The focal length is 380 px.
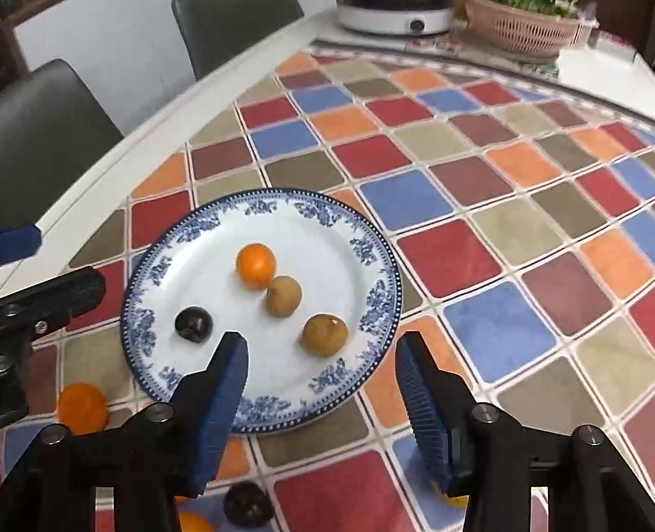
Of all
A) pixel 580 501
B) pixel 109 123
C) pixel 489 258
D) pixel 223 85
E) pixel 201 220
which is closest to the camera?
pixel 580 501

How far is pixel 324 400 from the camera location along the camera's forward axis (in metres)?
0.223

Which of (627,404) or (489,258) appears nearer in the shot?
(627,404)

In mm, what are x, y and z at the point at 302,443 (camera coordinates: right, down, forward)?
(-15, 112, 218)

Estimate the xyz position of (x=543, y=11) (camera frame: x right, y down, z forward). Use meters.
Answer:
(0.420, -0.477, 0.514)

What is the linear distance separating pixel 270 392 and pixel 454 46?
66.5cm

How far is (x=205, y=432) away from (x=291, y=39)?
2.481 feet

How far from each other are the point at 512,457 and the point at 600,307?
0.867ft

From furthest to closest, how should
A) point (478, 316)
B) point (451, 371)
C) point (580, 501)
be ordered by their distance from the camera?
1. point (478, 316)
2. point (451, 371)
3. point (580, 501)

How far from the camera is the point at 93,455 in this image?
0.066 metres

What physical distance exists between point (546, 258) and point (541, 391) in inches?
4.75

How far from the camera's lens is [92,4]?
667mm

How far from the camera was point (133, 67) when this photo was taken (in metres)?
0.883

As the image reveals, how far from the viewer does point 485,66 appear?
53.1 cm

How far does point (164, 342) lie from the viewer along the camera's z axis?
10.27 inches

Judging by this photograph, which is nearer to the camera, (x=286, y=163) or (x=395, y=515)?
(x=395, y=515)

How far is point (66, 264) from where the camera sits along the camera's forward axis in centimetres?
32.8

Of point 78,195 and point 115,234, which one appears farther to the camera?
point 78,195

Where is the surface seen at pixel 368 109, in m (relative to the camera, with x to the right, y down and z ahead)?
(0.053, -0.199, 0.452)

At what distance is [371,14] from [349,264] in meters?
0.548

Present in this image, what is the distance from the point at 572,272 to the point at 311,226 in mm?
231

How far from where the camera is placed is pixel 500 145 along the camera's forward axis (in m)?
0.387

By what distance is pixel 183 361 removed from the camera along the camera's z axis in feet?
0.827
